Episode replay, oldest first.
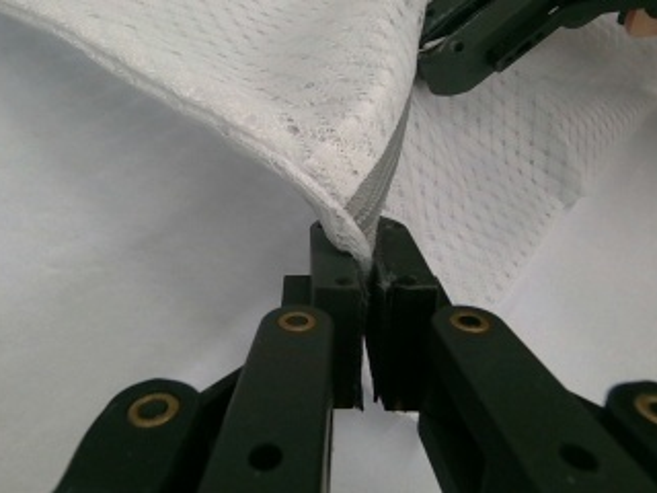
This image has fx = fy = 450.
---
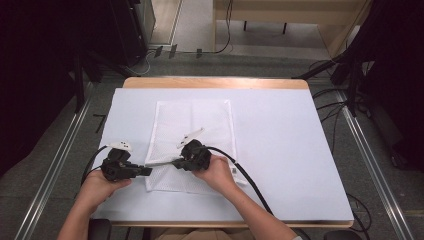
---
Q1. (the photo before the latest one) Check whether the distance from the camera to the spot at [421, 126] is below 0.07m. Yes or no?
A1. No

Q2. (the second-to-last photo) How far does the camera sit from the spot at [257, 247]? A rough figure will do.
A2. About 0.13m

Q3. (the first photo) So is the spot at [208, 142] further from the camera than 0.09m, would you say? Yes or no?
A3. Yes

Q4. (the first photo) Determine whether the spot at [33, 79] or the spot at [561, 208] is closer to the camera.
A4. The spot at [33, 79]

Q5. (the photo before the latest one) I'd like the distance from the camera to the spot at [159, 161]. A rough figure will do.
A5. About 0.12m

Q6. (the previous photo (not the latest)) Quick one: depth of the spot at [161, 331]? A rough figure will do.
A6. About 0.11m

